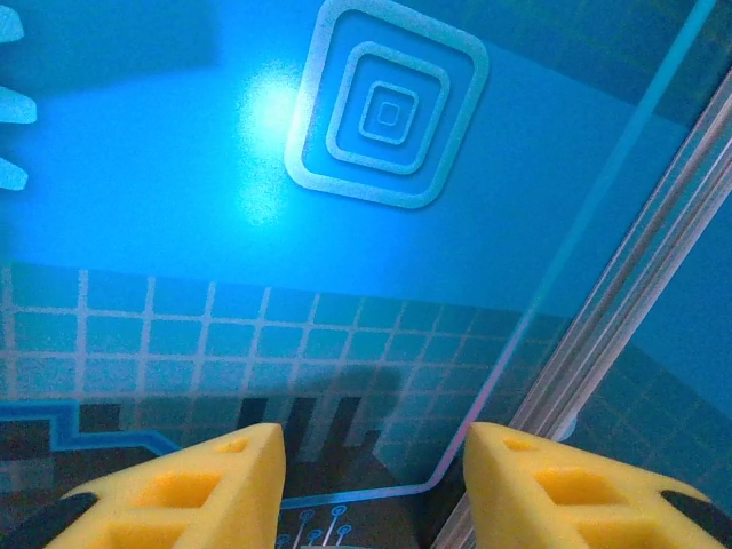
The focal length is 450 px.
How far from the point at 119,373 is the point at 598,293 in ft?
1.35

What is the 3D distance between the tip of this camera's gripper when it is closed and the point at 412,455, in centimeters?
42.2

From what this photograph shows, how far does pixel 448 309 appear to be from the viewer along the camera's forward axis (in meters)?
0.38

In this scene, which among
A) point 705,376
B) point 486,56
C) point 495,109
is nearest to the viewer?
point 486,56

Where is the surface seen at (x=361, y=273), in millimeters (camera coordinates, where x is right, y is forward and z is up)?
(-4, 336, 4)

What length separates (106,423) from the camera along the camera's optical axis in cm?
32.9

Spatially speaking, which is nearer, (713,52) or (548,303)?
(713,52)

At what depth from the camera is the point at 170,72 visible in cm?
23.0

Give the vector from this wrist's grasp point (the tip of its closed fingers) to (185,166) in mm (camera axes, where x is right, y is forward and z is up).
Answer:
(-106, 163, 99)

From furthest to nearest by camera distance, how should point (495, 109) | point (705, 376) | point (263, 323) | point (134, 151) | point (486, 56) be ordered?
1. point (705, 376)
2. point (263, 323)
3. point (495, 109)
4. point (486, 56)
5. point (134, 151)

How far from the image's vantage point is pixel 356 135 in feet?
0.92

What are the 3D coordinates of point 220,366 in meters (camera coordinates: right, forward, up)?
(-0.111, 0.337, -0.066)

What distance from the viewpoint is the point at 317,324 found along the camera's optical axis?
13.63 inches

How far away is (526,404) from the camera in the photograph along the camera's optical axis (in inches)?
19.19

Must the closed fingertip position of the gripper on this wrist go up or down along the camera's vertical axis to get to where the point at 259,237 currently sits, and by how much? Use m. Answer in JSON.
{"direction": "up", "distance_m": 0.062}

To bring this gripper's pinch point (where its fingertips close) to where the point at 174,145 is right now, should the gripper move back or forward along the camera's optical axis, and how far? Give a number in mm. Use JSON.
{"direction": "forward", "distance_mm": 155}

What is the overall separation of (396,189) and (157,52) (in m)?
0.16

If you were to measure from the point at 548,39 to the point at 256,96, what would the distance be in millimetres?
190

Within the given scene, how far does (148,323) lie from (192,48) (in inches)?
6.84

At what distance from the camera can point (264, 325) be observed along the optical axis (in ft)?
1.08

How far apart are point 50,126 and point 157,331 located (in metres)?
0.14

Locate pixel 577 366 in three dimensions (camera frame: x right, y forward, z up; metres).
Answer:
(0.209, 0.445, -0.087)

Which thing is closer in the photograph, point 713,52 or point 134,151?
point 134,151

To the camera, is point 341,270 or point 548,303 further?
point 548,303

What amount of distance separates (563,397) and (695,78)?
0.30m

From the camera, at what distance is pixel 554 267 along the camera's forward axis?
39.8 centimetres

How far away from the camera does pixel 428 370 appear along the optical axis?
417mm
